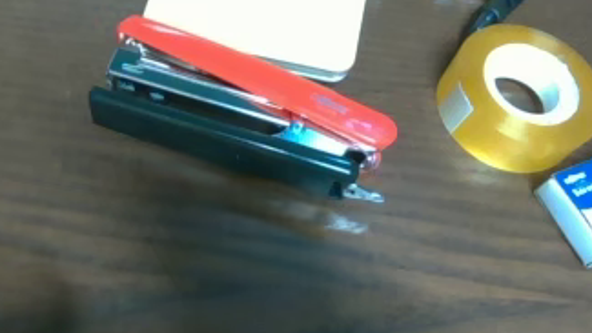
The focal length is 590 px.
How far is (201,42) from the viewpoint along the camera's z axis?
0.665 feet

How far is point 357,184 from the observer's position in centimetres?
21.3

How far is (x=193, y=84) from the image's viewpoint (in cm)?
19.7

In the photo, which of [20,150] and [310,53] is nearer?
[20,150]

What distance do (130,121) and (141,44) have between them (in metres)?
0.03

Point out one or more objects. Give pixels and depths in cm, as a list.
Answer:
- stapler (244, 111): 19.6 cm
- tape roll (481, 142): 22.3 cm

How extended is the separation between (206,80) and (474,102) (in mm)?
95

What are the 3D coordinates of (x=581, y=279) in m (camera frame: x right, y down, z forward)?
(0.095, 0.038, 0.214)

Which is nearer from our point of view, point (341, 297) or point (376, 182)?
point (341, 297)

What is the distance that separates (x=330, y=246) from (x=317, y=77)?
0.06m

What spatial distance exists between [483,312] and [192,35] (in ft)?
0.44

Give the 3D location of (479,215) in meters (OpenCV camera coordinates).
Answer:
(0.063, 0.017, 0.217)

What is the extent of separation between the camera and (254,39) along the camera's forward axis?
215mm

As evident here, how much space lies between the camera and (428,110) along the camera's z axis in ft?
0.77

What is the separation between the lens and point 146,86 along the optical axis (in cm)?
19.6

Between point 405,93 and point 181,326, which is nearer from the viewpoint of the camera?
point 181,326

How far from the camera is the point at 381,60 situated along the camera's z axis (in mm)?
241

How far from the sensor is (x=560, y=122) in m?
0.22
